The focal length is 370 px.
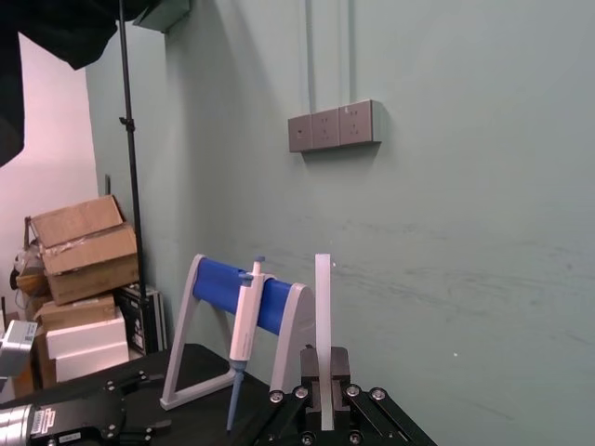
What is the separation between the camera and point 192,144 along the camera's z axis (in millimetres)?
1384

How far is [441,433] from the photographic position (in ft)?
2.487

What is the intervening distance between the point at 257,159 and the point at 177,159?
545mm

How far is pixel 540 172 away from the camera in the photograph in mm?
581

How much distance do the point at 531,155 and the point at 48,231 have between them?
5.982ft

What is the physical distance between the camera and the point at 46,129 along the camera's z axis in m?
2.248

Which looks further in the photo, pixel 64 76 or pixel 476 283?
pixel 64 76

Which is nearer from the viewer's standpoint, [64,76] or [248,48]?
[248,48]

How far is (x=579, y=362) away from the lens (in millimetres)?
569

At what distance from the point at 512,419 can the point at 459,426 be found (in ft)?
0.365

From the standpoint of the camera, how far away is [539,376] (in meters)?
0.612

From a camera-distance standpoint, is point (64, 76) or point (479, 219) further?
point (64, 76)

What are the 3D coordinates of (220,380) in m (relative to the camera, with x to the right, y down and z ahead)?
(-0.161, 0.305, 0.732)

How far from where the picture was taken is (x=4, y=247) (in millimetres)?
2182

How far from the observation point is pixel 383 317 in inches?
32.75

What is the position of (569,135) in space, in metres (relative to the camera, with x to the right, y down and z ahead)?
(0.406, -0.142, 0.549)

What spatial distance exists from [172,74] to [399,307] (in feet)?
4.090
